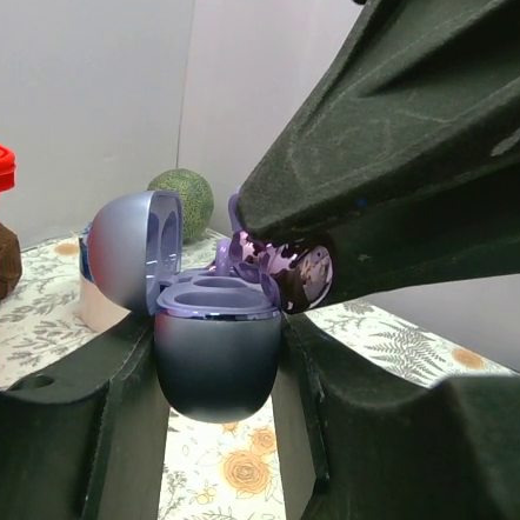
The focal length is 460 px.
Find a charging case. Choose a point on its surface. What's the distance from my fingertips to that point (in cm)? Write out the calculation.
Where the fingertips would meet: pixel (221, 297), depth ~ 14.9 cm
Charging case: pixel (218, 320), depth ~ 8.8 cm
Ahead = object depth - fingertip depth = 8.8 - 14.9 = -6.1 cm
Right of the fingertips ~ 0.0 cm
Down from the fingertips ~ -0.3 cm
Distance = sqrt(ahead**2 + right**2 + down**2) = sqrt((-6.1)**2 + 0.0**2 + (-0.3)**2) = 6.1 cm
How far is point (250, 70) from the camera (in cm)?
77.5
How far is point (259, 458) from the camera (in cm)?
42.0
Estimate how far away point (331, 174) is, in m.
0.081
